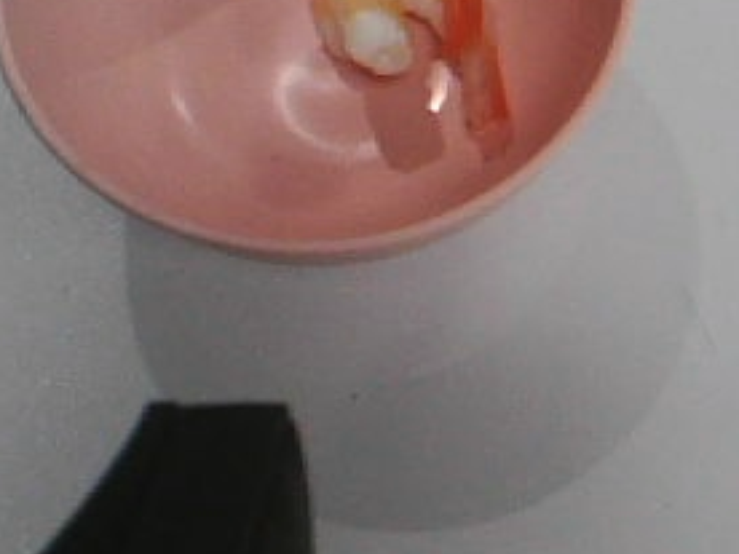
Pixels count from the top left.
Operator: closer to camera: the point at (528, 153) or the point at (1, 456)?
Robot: the point at (528, 153)
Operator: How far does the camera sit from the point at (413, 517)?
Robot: approx. 30.2 cm
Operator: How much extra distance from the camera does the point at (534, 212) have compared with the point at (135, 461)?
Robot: approx. 21.0 cm
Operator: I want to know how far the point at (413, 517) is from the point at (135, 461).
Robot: approx. 19.8 cm
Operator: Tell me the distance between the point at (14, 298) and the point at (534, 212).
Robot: approx. 12.4 cm
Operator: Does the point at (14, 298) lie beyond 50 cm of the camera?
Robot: no
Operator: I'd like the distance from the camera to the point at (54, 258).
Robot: approx. 32.4 cm
